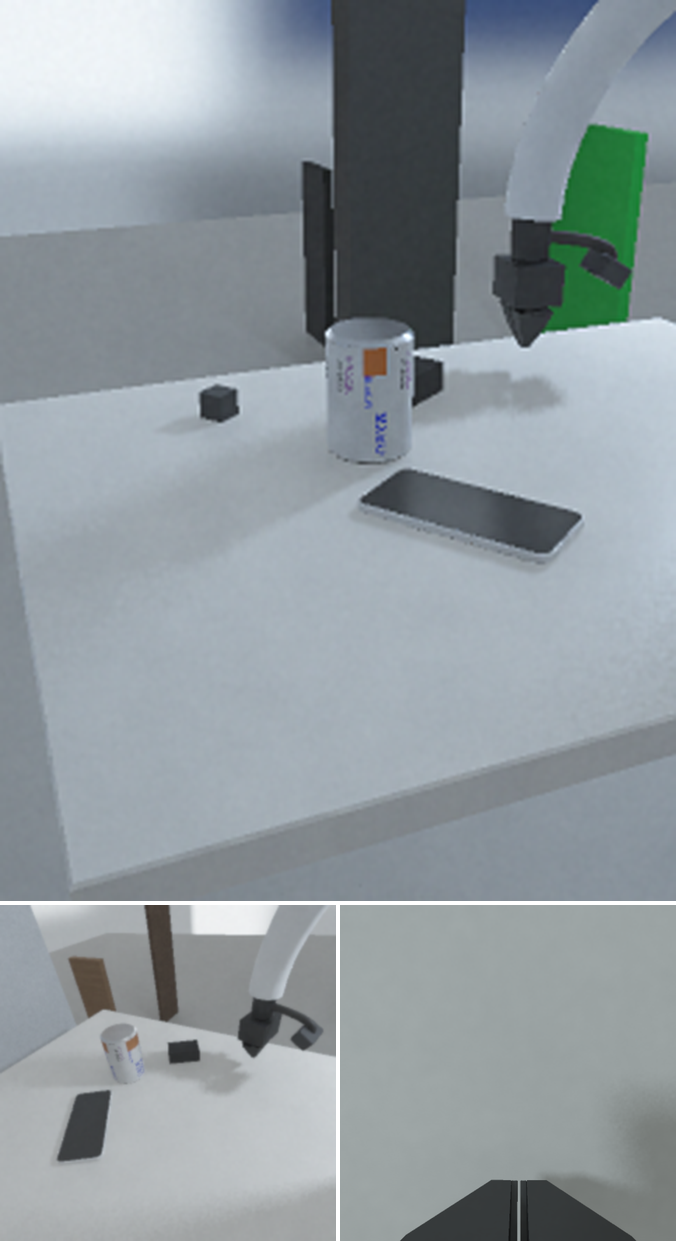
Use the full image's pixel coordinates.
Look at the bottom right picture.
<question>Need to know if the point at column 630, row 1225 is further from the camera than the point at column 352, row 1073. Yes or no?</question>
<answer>Yes.</answer>
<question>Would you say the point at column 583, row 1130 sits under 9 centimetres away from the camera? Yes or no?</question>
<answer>No.</answer>
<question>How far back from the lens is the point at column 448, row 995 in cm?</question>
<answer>9.4 centimetres.</answer>
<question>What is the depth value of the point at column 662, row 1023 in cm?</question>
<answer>9.9 centimetres.</answer>
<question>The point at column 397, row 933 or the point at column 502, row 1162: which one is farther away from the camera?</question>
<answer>The point at column 502, row 1162.</answer>
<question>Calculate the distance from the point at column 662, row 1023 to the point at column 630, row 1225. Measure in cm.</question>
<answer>8.6 centimetres.</answer>
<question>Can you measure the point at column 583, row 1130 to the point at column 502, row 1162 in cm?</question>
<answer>2.9 centimetres.</answer>
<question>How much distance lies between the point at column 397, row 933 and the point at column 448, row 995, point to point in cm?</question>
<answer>1.8 centimetres.</answer>
